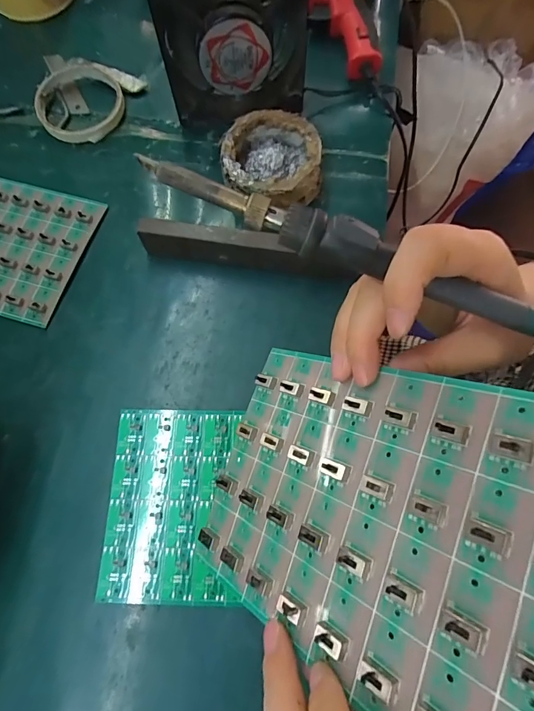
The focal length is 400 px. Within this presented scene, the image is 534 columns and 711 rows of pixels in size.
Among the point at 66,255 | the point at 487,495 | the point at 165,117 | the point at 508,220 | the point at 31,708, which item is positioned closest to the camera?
the point at 487,495

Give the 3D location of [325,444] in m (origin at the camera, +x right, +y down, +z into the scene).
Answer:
(0.028, 0.042, 0.191)

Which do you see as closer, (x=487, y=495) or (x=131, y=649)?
(x=487, y=495)

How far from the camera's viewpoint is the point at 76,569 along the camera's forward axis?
26.5 centimetres

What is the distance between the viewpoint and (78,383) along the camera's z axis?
30.4 centimetres

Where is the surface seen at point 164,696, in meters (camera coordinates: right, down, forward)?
(-0.061, 0.204, 0.241)

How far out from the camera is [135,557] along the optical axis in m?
0.27

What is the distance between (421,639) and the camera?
13.7 cm

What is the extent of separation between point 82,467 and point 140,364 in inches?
3.31

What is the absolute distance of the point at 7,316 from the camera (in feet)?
1.08

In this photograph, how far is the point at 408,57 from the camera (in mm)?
584

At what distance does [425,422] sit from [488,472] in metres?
0.03

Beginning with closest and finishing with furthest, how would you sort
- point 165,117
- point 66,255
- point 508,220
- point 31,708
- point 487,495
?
point 487,495 → point 31,708 → point 66,255 → point 165,117 → point 508,220

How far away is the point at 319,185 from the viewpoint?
1.175ft

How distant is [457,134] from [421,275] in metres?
0.64

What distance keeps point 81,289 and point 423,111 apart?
22.70 inches

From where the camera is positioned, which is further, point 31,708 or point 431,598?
point 31,708

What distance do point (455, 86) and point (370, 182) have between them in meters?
0.38

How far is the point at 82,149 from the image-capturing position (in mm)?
384

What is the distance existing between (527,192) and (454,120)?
1.022 feet

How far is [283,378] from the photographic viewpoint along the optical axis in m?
0.23

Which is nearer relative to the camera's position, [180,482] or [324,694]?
[324,694]

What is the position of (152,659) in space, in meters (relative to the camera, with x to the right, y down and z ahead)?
(-0.070, 0.188, 0.249)
